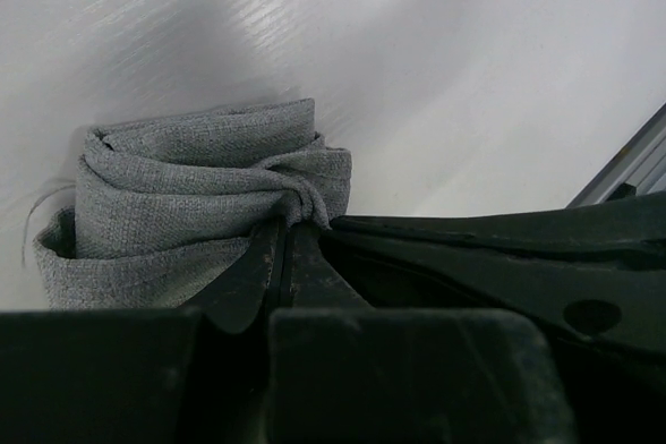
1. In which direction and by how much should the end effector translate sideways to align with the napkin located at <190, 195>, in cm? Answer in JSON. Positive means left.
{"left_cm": 2.8}
